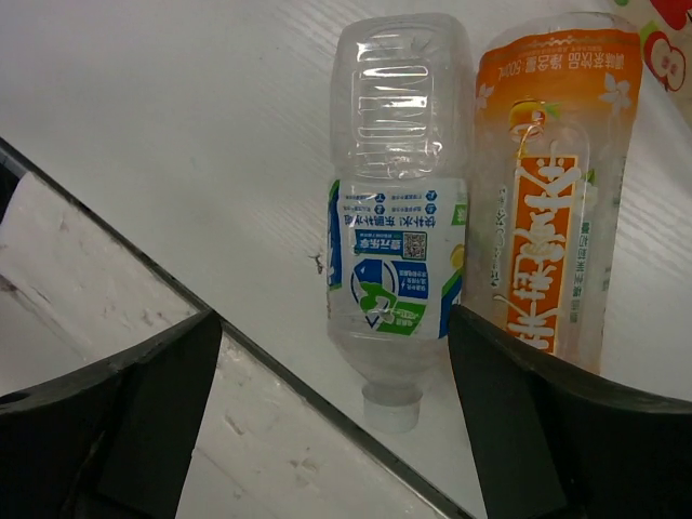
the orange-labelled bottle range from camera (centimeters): 16.8
